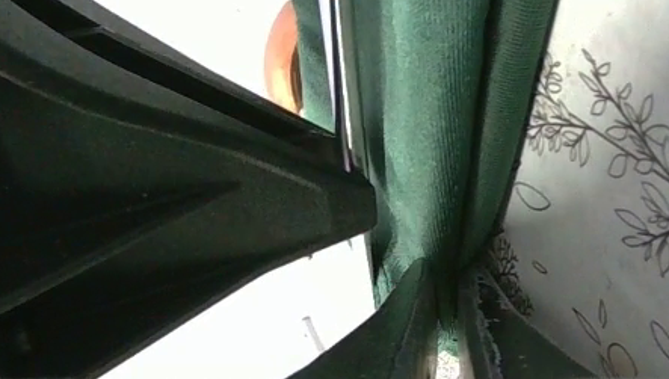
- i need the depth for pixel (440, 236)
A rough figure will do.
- 13 centimeters
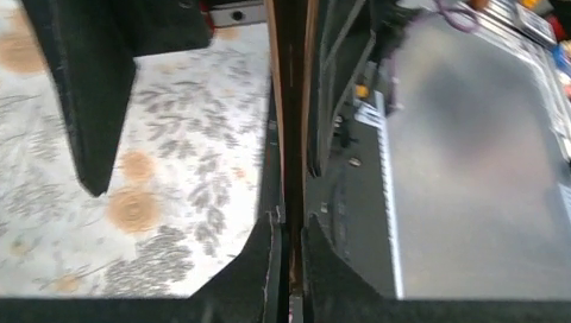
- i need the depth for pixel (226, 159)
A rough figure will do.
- 49 centimeters
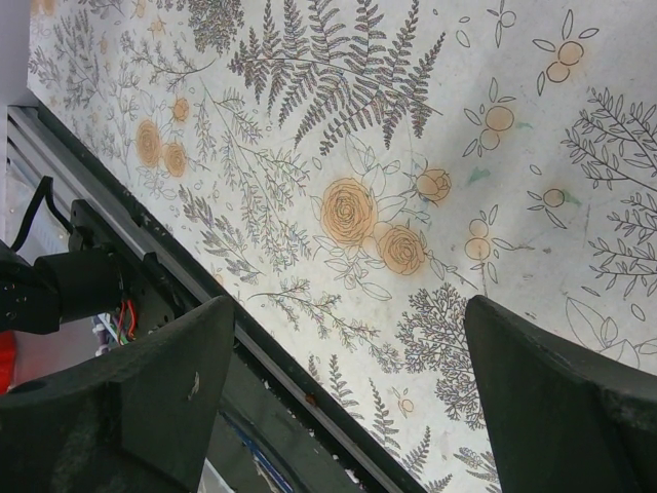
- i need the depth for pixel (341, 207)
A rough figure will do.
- 26 centimeters
